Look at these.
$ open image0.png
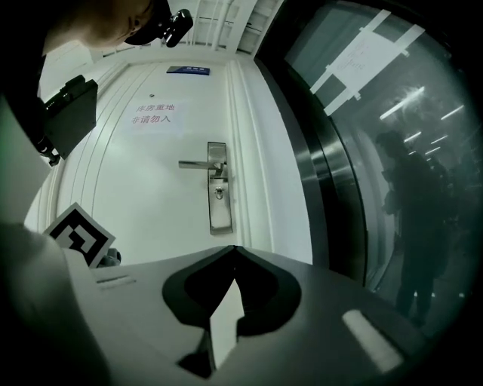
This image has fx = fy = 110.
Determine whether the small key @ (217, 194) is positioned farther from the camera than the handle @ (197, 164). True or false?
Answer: True
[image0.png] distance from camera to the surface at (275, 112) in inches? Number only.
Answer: 21.1
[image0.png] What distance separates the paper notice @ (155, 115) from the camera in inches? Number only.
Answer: 14.5
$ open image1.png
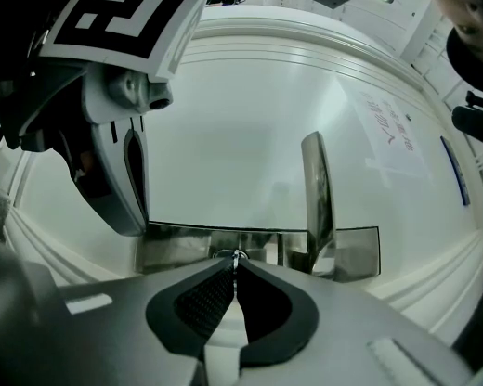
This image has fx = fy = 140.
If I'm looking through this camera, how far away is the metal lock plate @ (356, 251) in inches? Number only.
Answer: 5.7
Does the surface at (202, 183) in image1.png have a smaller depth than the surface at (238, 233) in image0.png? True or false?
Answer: True
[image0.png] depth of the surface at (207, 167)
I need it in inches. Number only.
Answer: 12.8
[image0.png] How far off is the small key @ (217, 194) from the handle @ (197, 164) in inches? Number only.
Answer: 4.5
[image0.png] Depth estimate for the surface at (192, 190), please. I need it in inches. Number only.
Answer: 14.0
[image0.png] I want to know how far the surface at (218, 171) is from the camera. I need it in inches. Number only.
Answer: 14.0
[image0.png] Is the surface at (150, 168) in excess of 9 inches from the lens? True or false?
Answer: True
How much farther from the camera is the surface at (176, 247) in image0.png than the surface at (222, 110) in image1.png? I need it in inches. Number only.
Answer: 2.7
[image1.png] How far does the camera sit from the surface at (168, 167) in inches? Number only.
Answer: 7.7
